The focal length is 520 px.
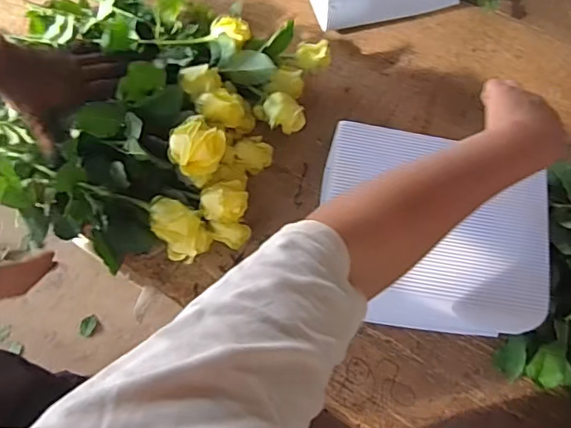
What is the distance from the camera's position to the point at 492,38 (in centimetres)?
71.5

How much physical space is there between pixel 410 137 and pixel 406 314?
0.17 m

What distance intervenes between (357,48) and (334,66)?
50 mm

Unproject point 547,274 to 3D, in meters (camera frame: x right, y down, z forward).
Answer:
(0.241, 0.055, 0.460)

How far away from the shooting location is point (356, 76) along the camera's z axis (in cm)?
71.2

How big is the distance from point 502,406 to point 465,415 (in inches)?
1.56

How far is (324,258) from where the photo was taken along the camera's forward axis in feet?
0.94

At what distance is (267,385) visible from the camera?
21.8 cm

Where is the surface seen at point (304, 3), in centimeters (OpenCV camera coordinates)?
(3.0, -32.0, 77.3)

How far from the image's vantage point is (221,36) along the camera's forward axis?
0.64m

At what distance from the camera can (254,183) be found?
2.153 ft

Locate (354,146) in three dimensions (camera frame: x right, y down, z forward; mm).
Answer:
(68, -66, 499)

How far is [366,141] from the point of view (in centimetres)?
50.3

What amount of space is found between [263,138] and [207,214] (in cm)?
13.7

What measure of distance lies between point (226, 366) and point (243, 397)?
0.01 metres

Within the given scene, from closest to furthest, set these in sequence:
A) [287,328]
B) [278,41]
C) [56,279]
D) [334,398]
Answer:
[287,328] → [334,398] → [278,41] → [56,279]

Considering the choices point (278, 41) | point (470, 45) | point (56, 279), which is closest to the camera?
point (278, 41)

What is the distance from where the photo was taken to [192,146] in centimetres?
54.7

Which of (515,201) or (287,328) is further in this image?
(515,201)

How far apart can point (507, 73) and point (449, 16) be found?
0.13 m

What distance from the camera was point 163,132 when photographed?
1.921 feet

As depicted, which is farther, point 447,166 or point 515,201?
point 515,201

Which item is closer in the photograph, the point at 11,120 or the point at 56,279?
the point at 11,120
